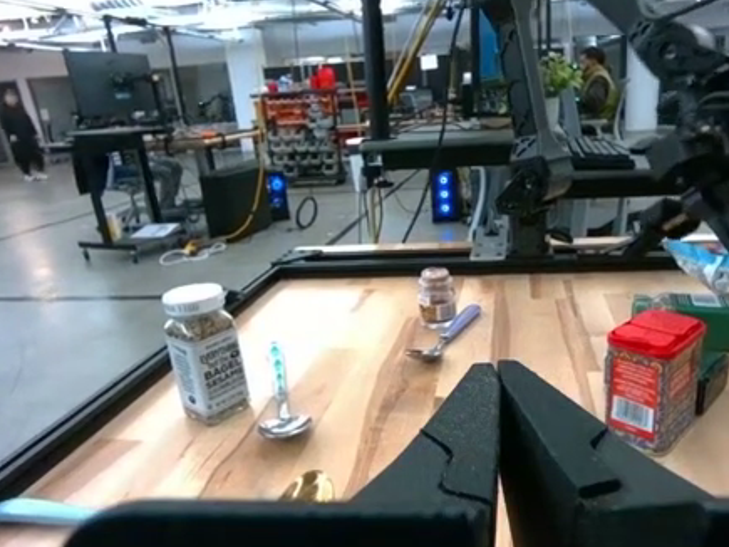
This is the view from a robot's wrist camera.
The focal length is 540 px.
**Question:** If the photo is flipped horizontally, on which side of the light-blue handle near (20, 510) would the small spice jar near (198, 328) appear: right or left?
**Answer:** left

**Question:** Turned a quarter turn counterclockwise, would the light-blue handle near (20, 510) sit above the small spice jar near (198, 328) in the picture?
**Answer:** no

